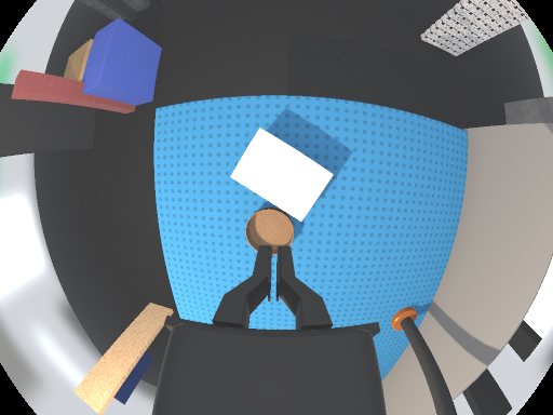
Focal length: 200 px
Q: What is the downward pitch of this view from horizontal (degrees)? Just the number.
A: 76
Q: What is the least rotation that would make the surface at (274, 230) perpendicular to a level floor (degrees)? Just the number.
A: 90
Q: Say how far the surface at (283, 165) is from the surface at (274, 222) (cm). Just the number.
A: 13.3
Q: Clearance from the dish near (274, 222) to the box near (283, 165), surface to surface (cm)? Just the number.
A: 1.3
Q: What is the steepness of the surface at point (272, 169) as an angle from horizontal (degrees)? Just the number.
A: 0
